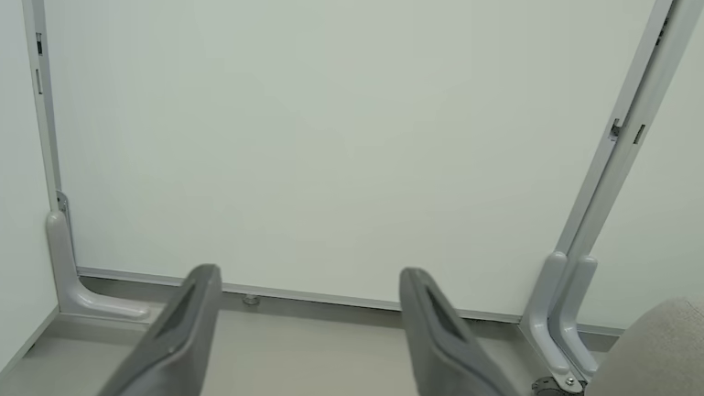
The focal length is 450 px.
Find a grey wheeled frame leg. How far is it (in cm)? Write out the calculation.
Location: (570, 301)
Opposite edges: (575, 262), (575, 365)
Apparent size = 365 − 262 = 103 px
Real size ≈ 20.1 cm
Distance = focal length × real size / apparent size = 450 × 20.1 / 103 = 87.8 cm
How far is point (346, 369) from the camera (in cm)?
85.4
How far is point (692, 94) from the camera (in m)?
0.74
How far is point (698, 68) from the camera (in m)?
0.72
